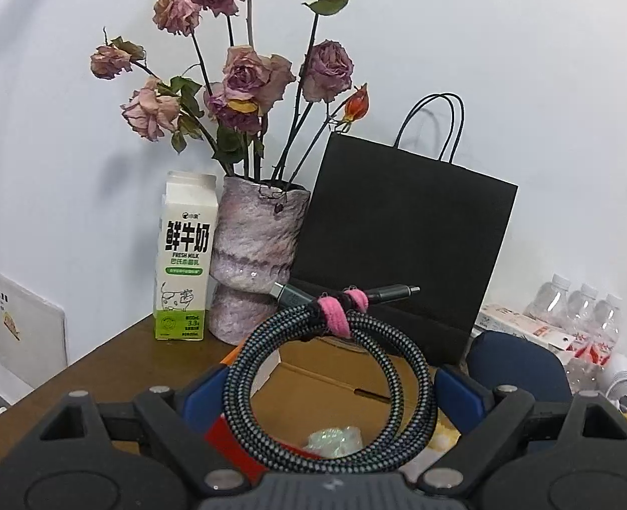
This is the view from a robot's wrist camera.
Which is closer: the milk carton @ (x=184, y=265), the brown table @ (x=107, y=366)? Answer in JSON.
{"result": "brown table"}

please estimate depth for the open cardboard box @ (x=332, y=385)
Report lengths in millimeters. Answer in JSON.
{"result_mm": 488}

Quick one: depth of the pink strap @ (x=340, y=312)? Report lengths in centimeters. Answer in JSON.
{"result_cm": 16.0}

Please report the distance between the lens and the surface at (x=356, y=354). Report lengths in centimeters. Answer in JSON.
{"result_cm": 48.0}

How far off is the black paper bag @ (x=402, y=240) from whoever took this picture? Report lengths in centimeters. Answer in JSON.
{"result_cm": 46.4}

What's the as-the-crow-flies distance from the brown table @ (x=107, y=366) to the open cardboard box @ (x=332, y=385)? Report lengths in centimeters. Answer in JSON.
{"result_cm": 30.1}

